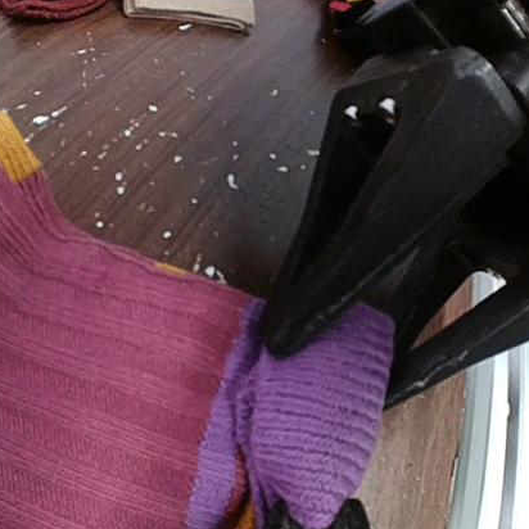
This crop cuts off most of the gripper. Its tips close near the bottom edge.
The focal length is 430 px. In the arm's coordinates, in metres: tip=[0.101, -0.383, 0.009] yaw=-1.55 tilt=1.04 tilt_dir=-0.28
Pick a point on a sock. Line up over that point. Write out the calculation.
Sock: pixel (82, 390)
Going straight down, the gripper lands at: (315, 517)
Error right in the image ≈ -0.058 m
Error up in the image ≈ 0.023 m
Image right, in the arm's axes = (cos(yaw), sin(yaw)) = (cos(-1.55), sin(-1.55)) = (0.021, -1.000)
Image up, in the arm's axes = (-sin(yaw), cos(yaw)) = (1.000, 0.021)
Move = error right × image right + error up × image up = -0.058 × (0.021, -1.000) + 0.023 × (1.000, 0.021) = (0.022, 0.058) m
Target = tip + move = (0.101, -0.383) + (0.022, 0.058) = (0.123, -0.325) m
Length of the move = √(0.022² + 0.058²) = 0.062 m
Lined up already (within 0.02 m)? 0.062 ≥ 0.02, so no
